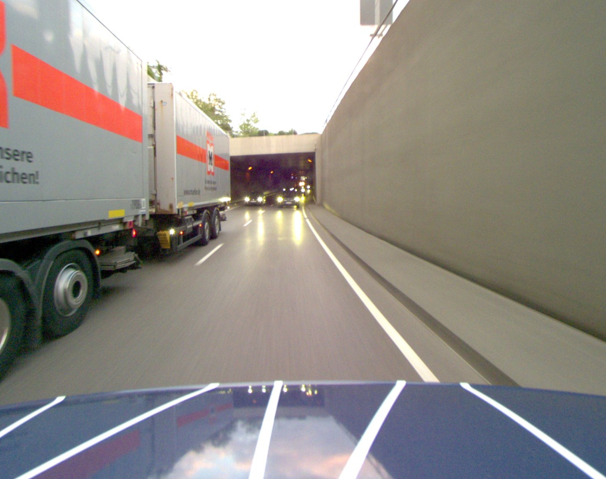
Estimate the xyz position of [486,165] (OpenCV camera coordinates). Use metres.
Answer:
(2.31, -0.95, 4.67)

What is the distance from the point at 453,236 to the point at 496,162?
1420 mm

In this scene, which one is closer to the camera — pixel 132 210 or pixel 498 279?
pixel 498 279

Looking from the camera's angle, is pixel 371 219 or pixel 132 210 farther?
pixel 371 219

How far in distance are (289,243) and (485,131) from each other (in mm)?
8205

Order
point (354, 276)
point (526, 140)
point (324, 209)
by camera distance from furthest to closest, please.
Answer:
point (324, 209) → point (354, 276) → point (526, 140)

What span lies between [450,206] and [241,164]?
40.3 m

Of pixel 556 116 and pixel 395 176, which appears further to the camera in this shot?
pixel 395 176

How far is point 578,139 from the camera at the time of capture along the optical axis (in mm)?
3236

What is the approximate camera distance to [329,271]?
8.18 metres

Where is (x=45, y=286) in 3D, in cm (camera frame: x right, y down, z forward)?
(-267, 48, 367)

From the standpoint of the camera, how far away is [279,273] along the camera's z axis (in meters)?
7.96

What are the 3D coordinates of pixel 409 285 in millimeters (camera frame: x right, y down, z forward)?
(1732, 728, 6224)

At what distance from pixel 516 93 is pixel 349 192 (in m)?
10.6

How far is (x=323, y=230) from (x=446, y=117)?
9.57 m

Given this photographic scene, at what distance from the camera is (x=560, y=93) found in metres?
3.42

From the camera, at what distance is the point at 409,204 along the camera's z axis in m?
7.53

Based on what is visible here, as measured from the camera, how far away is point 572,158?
3.30 metres

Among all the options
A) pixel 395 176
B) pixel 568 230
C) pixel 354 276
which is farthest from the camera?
pixel 395 176

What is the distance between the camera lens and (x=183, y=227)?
27.9 feet

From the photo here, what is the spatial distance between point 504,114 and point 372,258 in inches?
192

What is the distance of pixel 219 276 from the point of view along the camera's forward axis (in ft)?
24.8

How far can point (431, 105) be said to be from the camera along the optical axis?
20.6 ft
